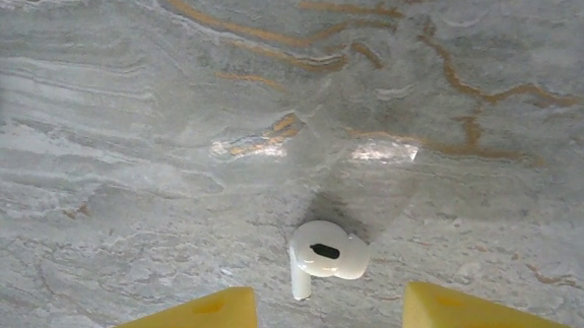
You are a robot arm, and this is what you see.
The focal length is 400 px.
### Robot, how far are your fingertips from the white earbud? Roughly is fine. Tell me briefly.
0.02 m in a straight line.

